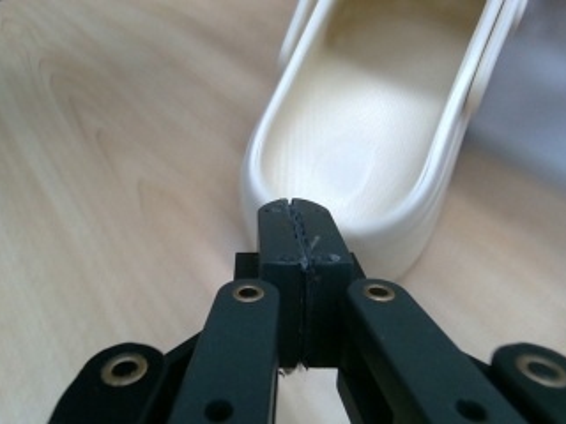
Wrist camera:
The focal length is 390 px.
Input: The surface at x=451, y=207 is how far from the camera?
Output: The surface at x=451, y=207 sits about 19.8 centimeters away.
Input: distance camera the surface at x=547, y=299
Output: About 16.8 centimeters from the camera.
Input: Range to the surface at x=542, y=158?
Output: The depth is 20.6 centimeters.
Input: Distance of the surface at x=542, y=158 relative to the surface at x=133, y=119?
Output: I get 23.9 centimeters.
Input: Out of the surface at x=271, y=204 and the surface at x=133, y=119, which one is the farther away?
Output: It's the surface at x=133, y=119.
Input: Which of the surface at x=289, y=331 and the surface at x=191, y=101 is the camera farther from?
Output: I'd go with the surface at x=191, y=101.
